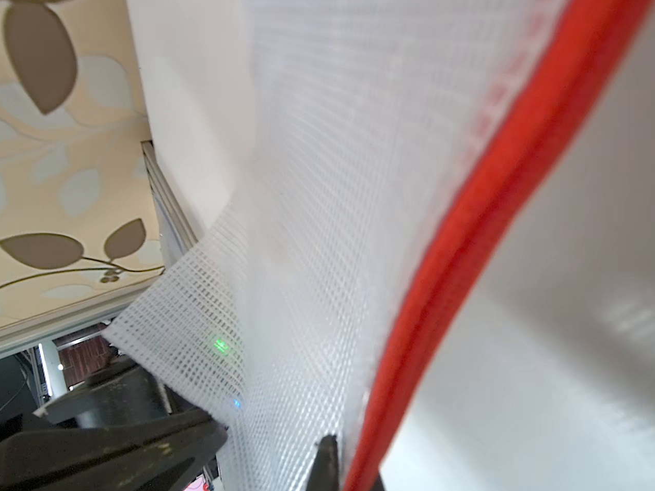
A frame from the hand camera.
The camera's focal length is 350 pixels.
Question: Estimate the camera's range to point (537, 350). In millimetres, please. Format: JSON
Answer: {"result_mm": 85}

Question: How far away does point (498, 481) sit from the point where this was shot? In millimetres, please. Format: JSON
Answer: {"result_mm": 105}

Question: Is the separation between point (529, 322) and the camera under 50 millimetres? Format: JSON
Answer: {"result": false}

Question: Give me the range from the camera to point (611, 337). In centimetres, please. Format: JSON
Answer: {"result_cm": 7}

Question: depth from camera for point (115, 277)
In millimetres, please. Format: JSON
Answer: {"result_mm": 679}

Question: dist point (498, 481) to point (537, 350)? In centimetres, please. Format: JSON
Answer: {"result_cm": 5}

